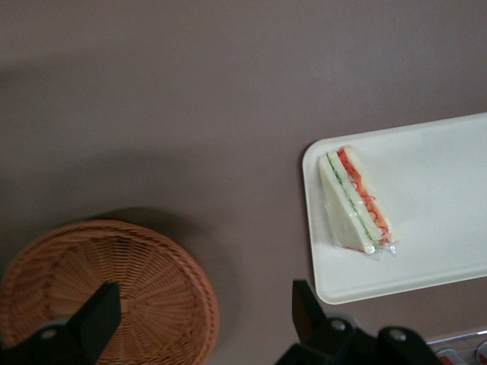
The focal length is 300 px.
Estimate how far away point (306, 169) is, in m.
0.423
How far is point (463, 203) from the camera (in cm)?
45.5
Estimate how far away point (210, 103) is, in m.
0.395
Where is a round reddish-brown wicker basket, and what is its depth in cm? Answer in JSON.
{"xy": [170, 307], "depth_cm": 44.9}
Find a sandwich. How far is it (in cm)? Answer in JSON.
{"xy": [361, 227], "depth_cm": 35.5}
